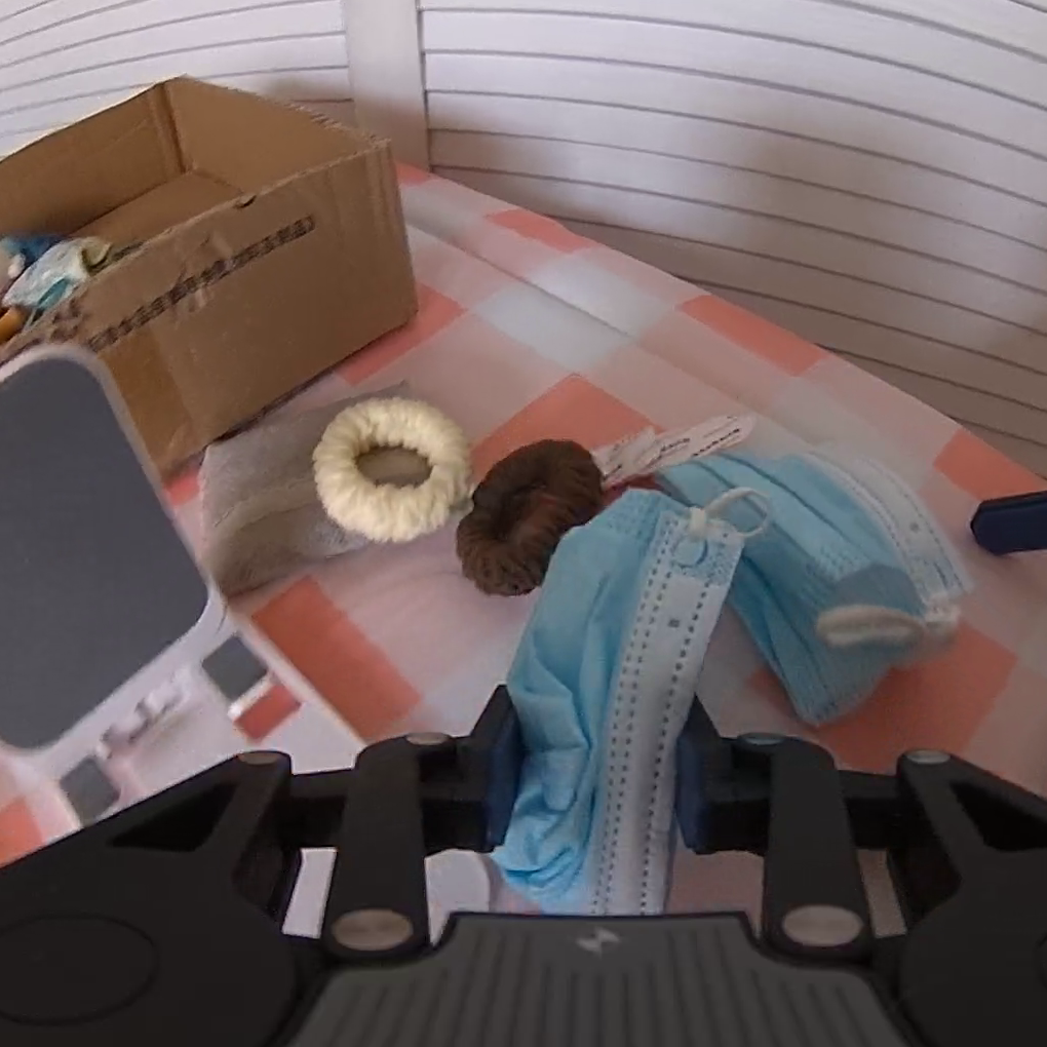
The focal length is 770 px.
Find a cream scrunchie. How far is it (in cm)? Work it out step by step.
Position in the image: (386, 512)
Opposite edges: (314, 475), (471, 465)
Size in the image = √((471 − 314)² + (475 − 465)²) = 157 px
Physical size ≈ 4.2 cm
Depth = focal length × physical size ÷ size in the image = 770 × 4.2 ÷ 157 = 20.6 cm
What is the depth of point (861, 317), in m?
0.403
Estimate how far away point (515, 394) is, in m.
0.253
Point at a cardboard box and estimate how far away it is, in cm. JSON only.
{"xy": [272, 262], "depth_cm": 21.4}
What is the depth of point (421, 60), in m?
0.364
